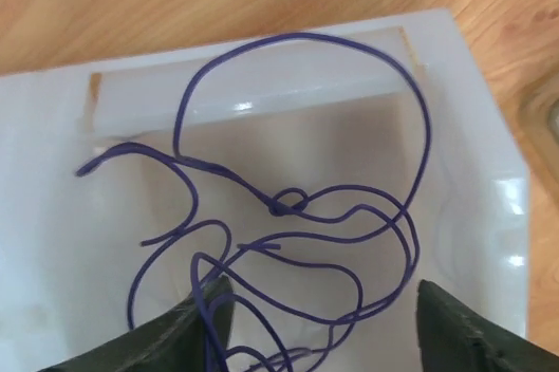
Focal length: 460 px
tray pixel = [505, 231]
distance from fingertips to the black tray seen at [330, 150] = No black tray in this image
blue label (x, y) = Not in frame
